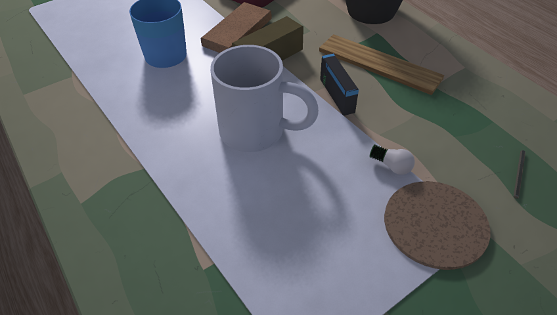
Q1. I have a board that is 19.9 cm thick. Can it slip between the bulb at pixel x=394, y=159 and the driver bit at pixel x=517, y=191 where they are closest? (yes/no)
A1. no

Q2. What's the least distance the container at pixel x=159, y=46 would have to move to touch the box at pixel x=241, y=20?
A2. approximately 1.9 cm

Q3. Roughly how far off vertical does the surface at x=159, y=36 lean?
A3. approximately 3 deg

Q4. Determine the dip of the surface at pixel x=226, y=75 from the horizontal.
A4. approximately 90 deg

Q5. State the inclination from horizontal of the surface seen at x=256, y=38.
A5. approximately 0 deg

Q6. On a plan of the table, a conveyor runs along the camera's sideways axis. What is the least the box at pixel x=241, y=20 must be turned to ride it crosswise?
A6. approximately 32 deg

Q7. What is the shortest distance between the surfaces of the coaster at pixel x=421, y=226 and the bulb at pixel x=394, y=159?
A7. approximately 1.0 cm

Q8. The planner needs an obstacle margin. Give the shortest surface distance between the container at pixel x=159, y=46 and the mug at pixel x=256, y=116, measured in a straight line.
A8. approximately 10.4 cm

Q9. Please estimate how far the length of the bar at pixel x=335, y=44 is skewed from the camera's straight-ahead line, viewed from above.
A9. approximately 55 deg

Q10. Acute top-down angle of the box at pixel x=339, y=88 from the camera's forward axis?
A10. approximately 19 deg

